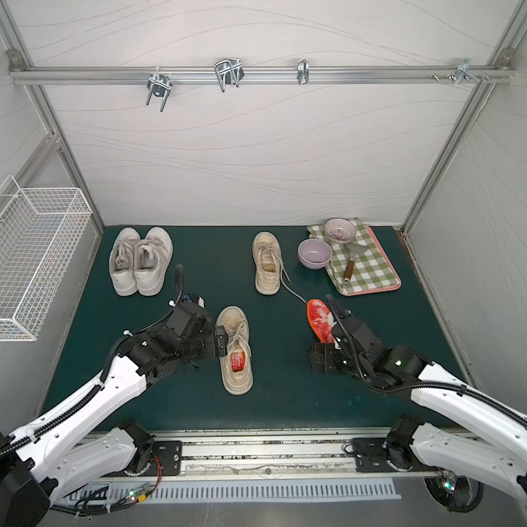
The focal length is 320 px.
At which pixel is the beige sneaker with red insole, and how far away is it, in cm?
(266, 246), 107.9 cm
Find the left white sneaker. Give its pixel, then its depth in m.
(121, 263), 1.040 m
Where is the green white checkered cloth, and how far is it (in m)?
(364, 272), 1.099 m
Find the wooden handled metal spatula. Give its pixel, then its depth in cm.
(355, 250), 113.6 cm
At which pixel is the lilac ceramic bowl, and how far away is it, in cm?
(313, 253), 112.5 cm
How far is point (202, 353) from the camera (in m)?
0.697
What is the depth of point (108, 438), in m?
0.608
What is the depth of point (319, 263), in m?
1.055
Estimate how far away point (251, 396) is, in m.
0.855
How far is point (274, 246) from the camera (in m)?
1.121
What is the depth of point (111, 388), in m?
0.489
